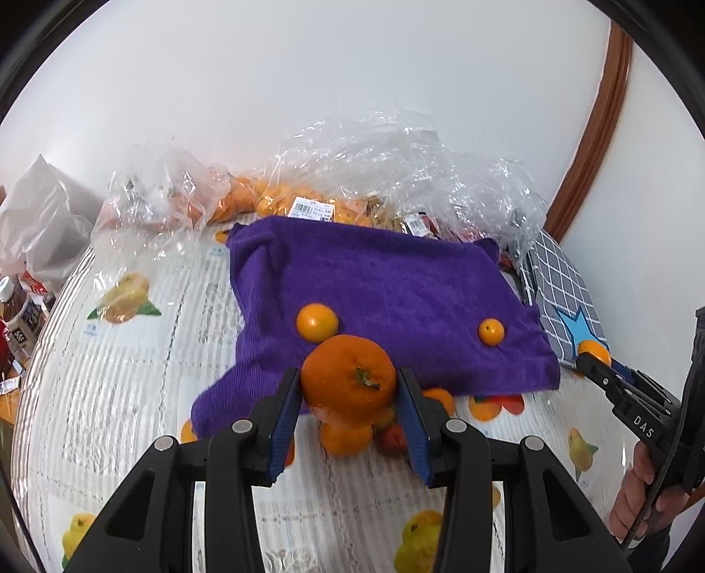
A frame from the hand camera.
Which object lies further away from the lens, pixel column 328, row 221 or pixel column 360, row 362? Answer in JSON.
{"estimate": "pixel column 328, row 221"}
Which is nearest the camera out of pixel column 199, row 365 and pixel column 152, row 223? Answer in JSON.
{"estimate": "pixel column 199, row 365"}
Depth of pixel column 176, row 132 from the viewer in inches? Answer in JSON.
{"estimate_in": 11.9}
What's the depth of pixel column 550, row 372 in this frame in inches? Answer in JSON.
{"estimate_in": 9.5}
In this picture, how far from the camera is pixel column 415, row 342 in inches? Answer in JSON.
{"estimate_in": 10.4}
Tell me how far it is between pixel column 415, row 342 and pixel column 328, row 221. (Unit: inches) Answer in JSON.
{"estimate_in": 6.9}
